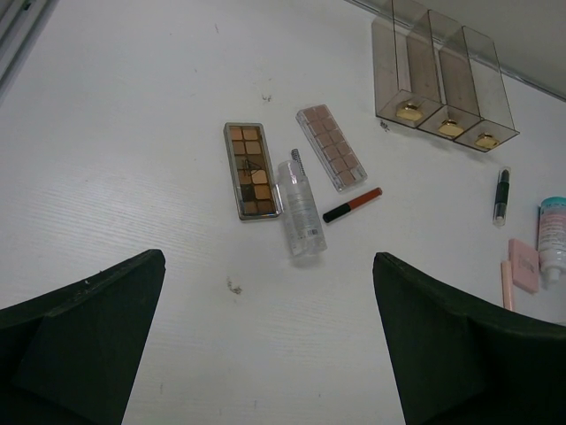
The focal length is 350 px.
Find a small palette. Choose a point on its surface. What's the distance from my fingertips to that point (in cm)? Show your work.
Where the fingertips would meet: at (266, 257), depth: about 14.9 cm
Small palette: at (345, 170), depth: about 47.9 cm
Forward = object depth - fingertip depth = 47.9 - 14.9 = 33.0 cm
Right of the fingertips: about 9.7 cm
Down from the fingertips: about -8.3 cm
Straight-line distance = sqrt(forward^2 + right^2 + down^2) = sqrt(33.0^2 + 9.7^2 + (-8.3)^2) = 35.4 cm
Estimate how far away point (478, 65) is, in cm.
67.1
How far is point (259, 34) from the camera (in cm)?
52.7
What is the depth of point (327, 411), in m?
0.370
